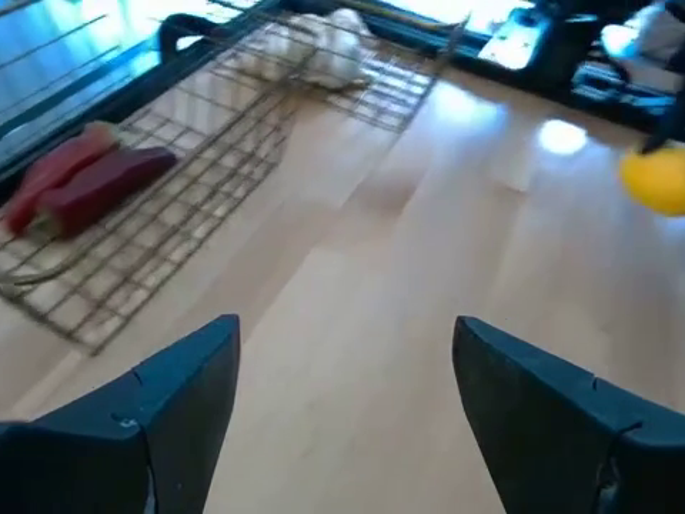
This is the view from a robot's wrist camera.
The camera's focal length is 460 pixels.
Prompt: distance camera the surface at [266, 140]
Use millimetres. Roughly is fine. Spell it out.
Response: Four hundred sixty-two millimetres

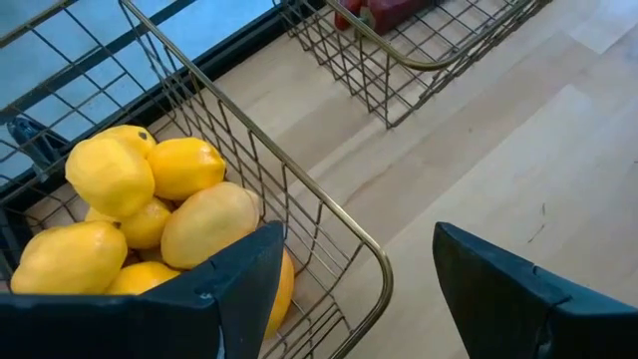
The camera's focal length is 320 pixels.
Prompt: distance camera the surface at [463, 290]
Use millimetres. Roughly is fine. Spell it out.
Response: Eighty-three millimetres

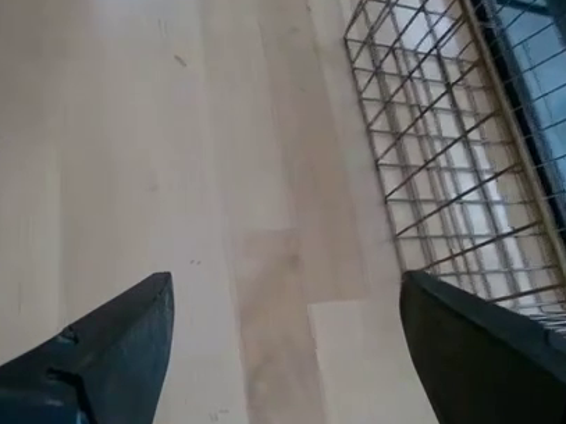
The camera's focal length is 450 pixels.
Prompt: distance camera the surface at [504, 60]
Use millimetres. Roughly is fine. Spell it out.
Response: Four hundred forty-one millimetres

